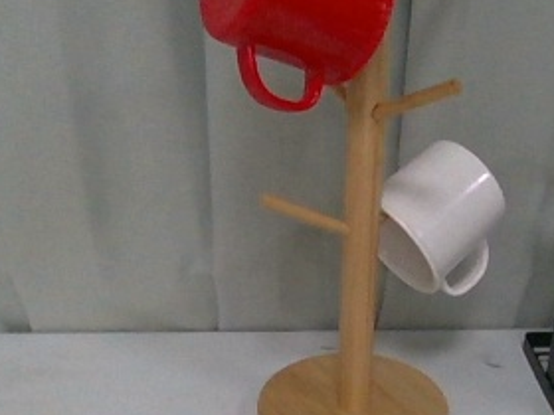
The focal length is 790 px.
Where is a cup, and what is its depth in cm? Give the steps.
Location: (442, 202)
Edge pixels: (415, 290), (460, 144)
Span in pixels = √((460 − 415)² + (290 − 144)²) = 153 px
Physical span ≈ 9.2 cm
Depth = focal length × physical span ÷ span in pixels = 790 × 9.2 ÷ 153 = 47.5 cm
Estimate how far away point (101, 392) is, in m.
0.55
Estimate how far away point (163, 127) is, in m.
0.50
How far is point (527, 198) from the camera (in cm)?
54.5
